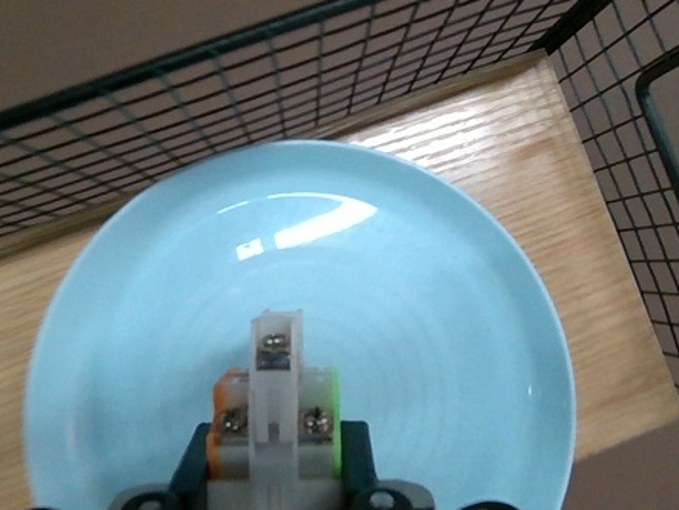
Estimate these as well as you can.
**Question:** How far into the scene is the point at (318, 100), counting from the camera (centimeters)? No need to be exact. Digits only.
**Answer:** 20

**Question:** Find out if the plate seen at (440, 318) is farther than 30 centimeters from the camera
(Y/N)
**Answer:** N.

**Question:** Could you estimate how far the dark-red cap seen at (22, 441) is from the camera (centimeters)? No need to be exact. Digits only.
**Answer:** Not found.

